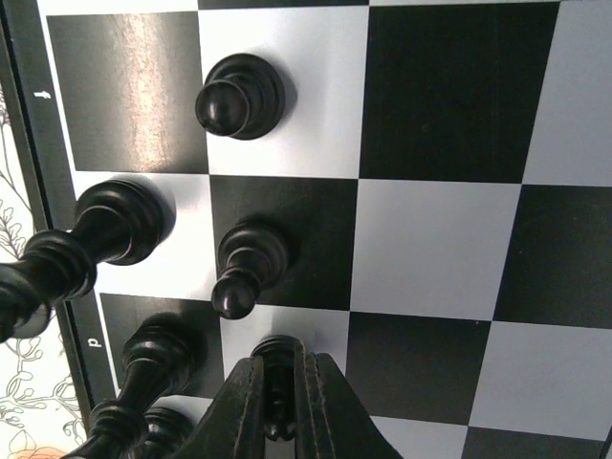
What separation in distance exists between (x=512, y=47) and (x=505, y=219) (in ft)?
0.106

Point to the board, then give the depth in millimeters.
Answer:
[464,249], 89 millimeters

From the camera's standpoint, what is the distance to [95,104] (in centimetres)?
8.4

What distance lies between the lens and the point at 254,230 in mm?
87

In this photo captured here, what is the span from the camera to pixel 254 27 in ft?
0.251

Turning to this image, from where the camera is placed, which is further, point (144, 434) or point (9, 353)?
point (9, 353)

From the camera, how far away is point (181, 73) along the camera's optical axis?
8.0cm

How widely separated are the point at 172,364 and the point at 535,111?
0.094 meters

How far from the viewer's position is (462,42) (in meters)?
0.075

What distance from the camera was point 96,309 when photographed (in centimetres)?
10.3

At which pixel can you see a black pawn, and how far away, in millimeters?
(278, 357), 98 millimeters

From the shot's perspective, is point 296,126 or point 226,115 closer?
point 226,115

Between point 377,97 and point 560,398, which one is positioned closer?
point 377,97

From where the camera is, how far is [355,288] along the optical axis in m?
0.094

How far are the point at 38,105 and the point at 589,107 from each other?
109 mm

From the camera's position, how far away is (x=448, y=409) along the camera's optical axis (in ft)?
0.343

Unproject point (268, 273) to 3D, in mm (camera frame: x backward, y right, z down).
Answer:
(-85, -8, 9)

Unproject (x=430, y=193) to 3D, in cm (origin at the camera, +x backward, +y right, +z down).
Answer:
(-8.5, 2.5, -0.7)

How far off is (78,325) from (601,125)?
0.126 metres
